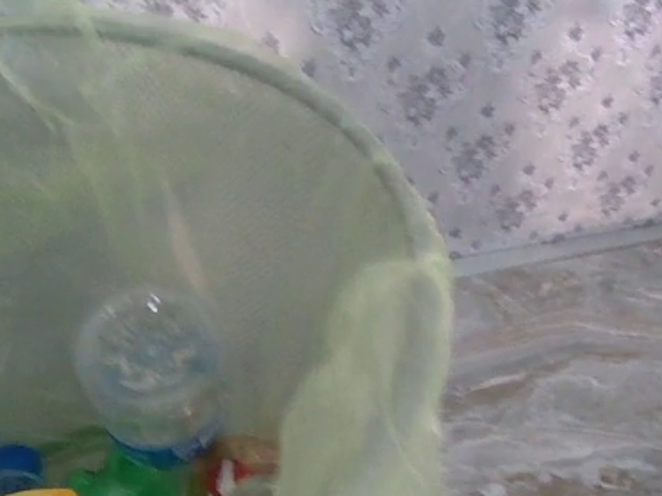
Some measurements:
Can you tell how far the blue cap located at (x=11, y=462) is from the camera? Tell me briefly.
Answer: That's 41.7 centimetres.
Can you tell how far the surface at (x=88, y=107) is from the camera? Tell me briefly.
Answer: 31.5 centimetres, roughly.
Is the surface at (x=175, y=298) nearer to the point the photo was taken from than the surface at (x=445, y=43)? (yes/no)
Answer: yes
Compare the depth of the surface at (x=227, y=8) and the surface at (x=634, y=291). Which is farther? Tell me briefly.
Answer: The more distant is the surface at (x=634, y=291).
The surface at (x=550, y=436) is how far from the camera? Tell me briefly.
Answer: Its depth is about 49.9 centimetres.
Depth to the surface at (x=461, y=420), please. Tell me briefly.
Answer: I'd estimate 50.6 centimetres.
